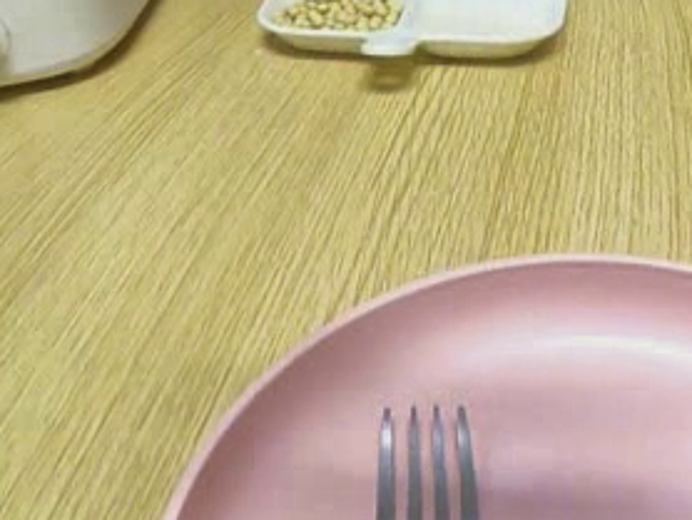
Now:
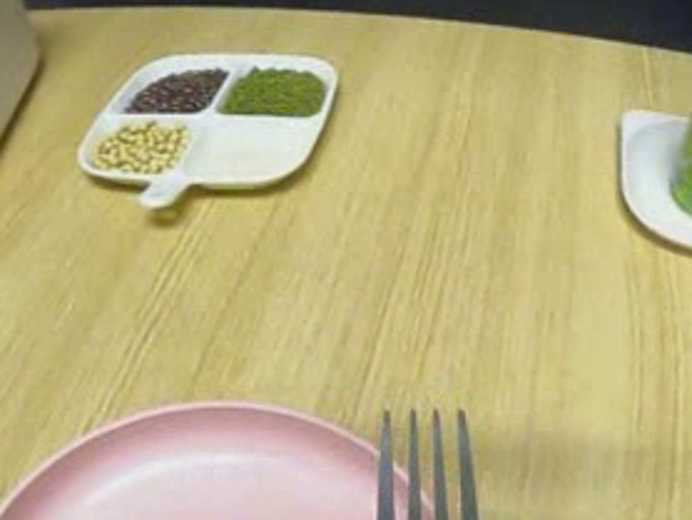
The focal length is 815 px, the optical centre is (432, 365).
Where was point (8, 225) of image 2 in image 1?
[164, 92]
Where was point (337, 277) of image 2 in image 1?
[640, 147]
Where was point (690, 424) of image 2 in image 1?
out of view
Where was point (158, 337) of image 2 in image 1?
[415, 204]
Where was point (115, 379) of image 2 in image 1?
[361, 254]
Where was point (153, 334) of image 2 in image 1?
[406, 202]
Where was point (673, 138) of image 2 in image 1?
out of view
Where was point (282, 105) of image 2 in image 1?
out of view
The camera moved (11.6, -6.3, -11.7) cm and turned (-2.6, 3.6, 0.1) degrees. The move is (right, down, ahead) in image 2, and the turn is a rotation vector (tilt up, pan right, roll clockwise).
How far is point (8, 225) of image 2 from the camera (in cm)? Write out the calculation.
Match in image 1: (164, 92)
Lens distortion: too large to triangulate
Depth by eye ≈ 45.4 cm
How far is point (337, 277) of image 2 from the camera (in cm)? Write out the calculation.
Match in image 1: (640, 147)
Lens distortion: too large to triangulate
Depth by eye ≈ 43.2 cm
